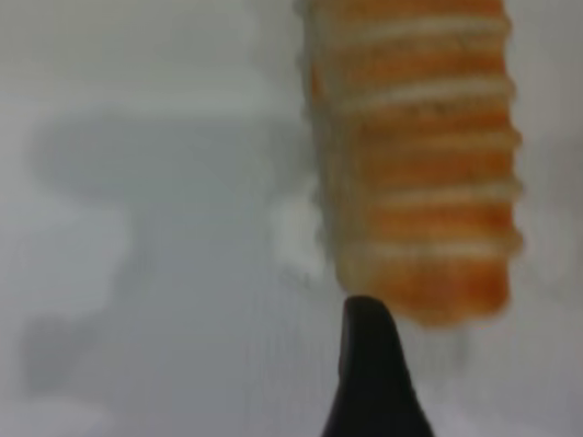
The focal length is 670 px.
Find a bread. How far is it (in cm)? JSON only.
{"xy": [413, 119], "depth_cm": 20.6}
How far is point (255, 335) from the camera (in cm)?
23.8
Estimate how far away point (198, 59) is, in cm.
24.0
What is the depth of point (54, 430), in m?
0.228
